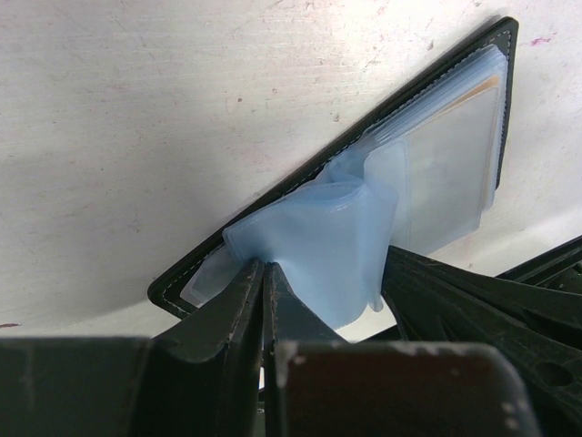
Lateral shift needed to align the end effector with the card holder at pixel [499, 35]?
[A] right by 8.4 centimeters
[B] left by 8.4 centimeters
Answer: [A]
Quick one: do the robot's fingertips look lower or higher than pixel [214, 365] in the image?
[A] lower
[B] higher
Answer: [B]
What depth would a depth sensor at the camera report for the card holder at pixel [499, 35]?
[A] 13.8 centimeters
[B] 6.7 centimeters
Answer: [A]
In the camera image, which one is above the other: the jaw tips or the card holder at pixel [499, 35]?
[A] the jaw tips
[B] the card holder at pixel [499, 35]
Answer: [B]
